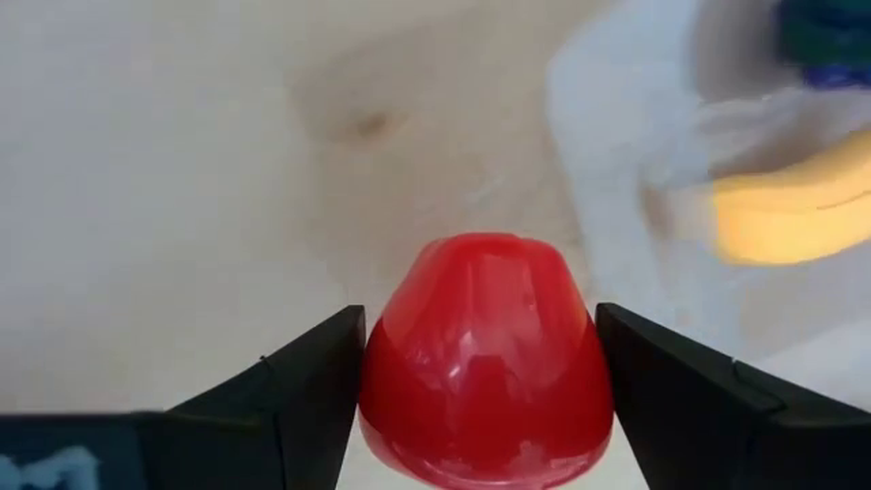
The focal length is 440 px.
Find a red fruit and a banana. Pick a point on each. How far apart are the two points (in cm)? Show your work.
Red fruit: at (487, 406), depth ≈ 7.7 cm
Banana: at (791, 211), depth ≈ 14.7 cm
Difference in the image plane ≈ 11.7 cm
Depth difference = 14.7 − 7.7 = 7.0 cm
Distance = √(difference in the image plane² + depth difference²) = √(11.7² + 7.0²) = 13.6 cm
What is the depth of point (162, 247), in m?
0.150
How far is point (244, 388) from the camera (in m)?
0.064
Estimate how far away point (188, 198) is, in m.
0.147
